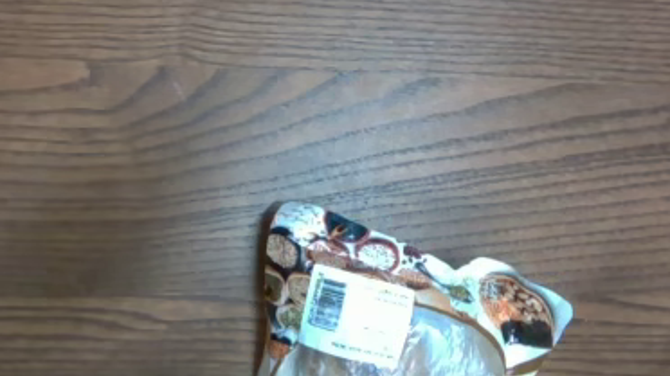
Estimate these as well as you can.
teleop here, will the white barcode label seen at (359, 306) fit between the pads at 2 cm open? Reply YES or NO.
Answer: NO
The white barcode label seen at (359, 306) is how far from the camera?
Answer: It's roughly 27.1 cm from the lens.
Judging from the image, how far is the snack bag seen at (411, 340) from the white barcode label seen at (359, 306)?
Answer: About 2.9 cm.
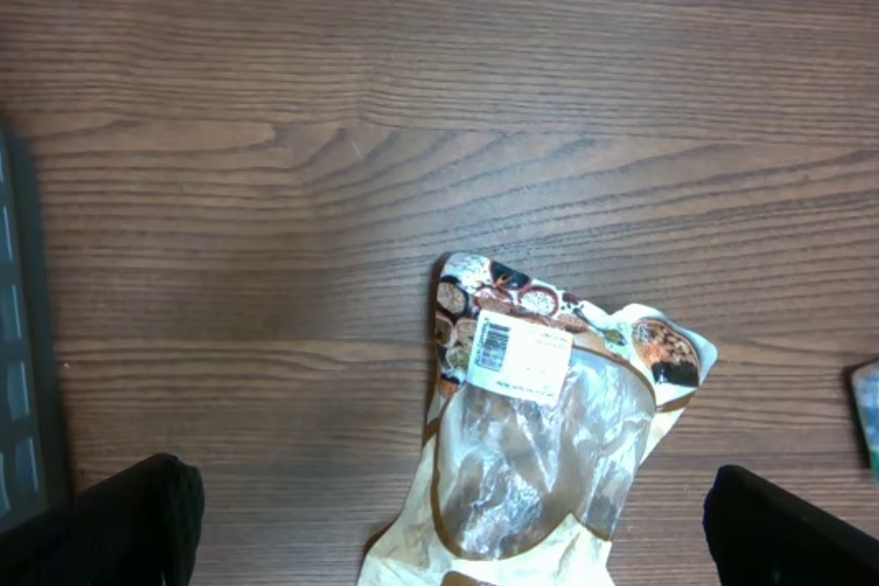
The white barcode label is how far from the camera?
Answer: It's roughly 27.1 cm from the lens.
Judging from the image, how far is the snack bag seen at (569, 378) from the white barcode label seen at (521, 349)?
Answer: About 2.9 cm.
